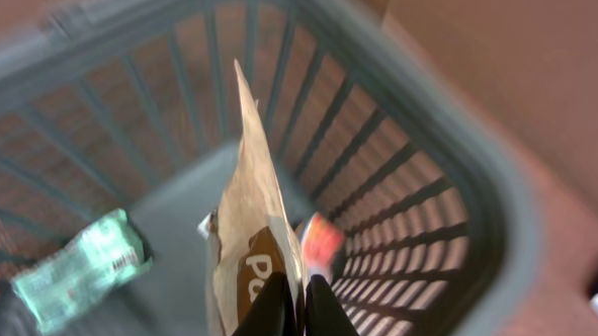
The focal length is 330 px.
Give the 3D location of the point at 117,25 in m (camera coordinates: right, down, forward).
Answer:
(-0.120, -0.094, 0.217)

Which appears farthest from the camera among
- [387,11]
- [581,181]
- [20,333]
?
[387,11]

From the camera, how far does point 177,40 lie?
256mm

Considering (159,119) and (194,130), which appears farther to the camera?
(194,130)

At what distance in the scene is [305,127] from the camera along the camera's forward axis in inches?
13.64

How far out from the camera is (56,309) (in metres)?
0.322

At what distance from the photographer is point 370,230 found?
352 mm

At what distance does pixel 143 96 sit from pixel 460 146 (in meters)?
0.248

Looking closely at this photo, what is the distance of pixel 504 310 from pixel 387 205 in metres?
0.144

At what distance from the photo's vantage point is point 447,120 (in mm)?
212

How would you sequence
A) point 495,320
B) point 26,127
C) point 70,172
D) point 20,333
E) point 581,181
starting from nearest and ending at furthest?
point 495,320
point 26,127
point 70,172
point 20,333
point 581,181

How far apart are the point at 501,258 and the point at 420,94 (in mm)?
112

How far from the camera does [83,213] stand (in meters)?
0.336

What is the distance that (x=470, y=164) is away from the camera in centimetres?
21.1

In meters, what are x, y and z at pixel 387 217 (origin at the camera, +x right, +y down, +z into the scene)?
(0.085, 0.047, 0.316)

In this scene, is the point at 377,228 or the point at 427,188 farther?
the point at 377,228

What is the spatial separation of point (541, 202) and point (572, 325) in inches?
7.22

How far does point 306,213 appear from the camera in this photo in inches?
17.13

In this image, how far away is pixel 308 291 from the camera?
8.1cm

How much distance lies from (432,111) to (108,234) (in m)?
0.348

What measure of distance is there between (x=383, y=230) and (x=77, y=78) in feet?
0.933

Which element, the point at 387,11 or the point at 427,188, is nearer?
the point at 427,188

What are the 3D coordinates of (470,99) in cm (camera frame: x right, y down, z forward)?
(31.3, -12.5, 60.1)
